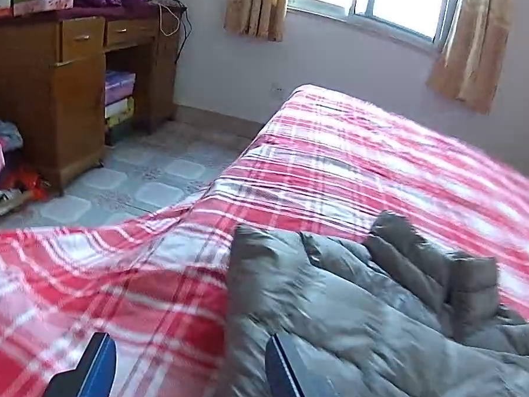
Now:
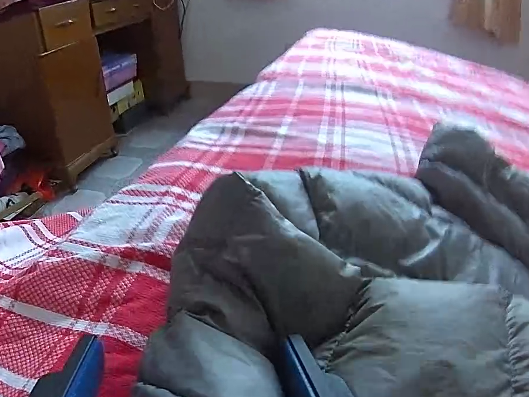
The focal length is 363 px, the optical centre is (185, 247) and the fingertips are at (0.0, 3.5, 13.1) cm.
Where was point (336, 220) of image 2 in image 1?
[320, 259]
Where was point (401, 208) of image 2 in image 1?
[352, 259]
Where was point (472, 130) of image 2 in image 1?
[405, 220]
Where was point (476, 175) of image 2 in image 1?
[399, 245]
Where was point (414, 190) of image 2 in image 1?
[360, 251]
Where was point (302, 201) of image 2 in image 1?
[301, 249]
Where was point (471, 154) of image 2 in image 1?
[398, 233]
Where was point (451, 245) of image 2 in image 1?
[376, 283]
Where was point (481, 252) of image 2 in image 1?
[393, 289]
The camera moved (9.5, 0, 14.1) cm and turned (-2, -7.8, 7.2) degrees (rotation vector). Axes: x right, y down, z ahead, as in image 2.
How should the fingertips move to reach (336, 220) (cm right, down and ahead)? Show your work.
Same point in image 1: (320, 259)
Lens distortion: too large to triangulate
Depth ≈ 16.1 cm
Right of the camera ≈ 7.1 cm
Down from the camera ≈ -1.3 cm
From the fingertips = (right, down, depth) − fingertips = (7.1, -1.3, 16.1) − (0.0, 3.5, 13.1) = (7.1, -4.8, 3.0) cm
Is that point where the fingertips would close? no
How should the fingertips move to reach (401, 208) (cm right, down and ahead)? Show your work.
Same point in image 1: (352, 259)
Lens distortion: too large to triangulate
Depth ≈ 16.2 cm
Right of the camera ≈ 11.1 cm
Down from the camera ≈ -2.0 cm
From the fingertips = (right, down, depth) − fingertips = (11.1, -2.0, 16.2) − (0.0, 3.5, 13.1) = (11.1, -5.5, 3.1) cm
Is that point where the fingertips would close? no
